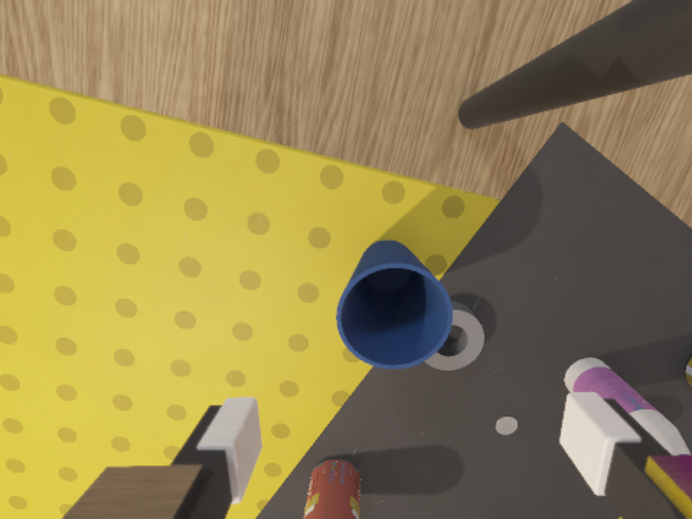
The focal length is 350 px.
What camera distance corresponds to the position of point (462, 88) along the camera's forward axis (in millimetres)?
968

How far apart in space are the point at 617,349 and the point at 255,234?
0.358 meters

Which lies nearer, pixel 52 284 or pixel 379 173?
pixel 379 173

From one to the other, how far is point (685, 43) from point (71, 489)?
73.9 centimetres

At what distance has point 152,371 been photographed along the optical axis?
355 millimetres

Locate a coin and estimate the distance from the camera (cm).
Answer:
(506,424), 34.2 cm

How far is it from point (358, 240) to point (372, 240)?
0.013m

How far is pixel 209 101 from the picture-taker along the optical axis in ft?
3.408

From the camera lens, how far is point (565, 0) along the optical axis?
2.895ft

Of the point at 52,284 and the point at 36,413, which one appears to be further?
the point at 36,413

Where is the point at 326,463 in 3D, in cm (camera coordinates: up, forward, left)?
(-21.2, 36.3, 1.8)

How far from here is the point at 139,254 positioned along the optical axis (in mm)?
321

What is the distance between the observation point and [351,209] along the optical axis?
0.965 ft

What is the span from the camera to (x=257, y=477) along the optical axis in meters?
0.387

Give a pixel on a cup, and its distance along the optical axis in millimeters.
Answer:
(392, 309), 280 millimeters

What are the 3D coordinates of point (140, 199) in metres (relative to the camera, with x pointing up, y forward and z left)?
(0.050, 0.306, 0.168)

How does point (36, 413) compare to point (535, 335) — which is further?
point (36, 413)

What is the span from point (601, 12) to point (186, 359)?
1273 millimetres

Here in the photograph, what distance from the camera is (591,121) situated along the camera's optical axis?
96.1 cm
